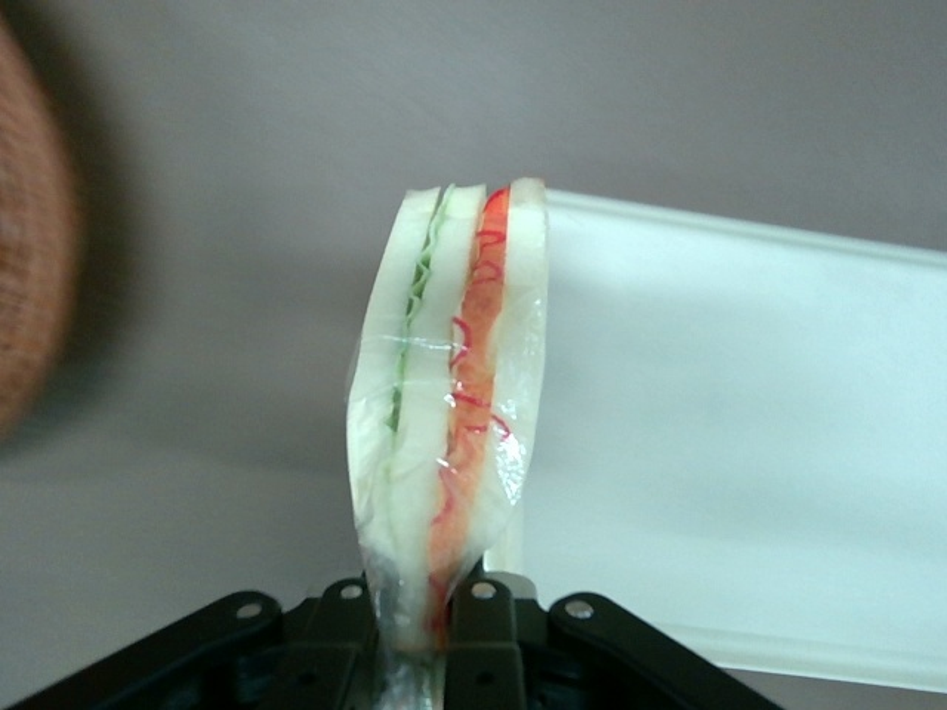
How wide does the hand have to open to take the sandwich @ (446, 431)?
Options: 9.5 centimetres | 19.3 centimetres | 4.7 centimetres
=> 4.7 centimetres
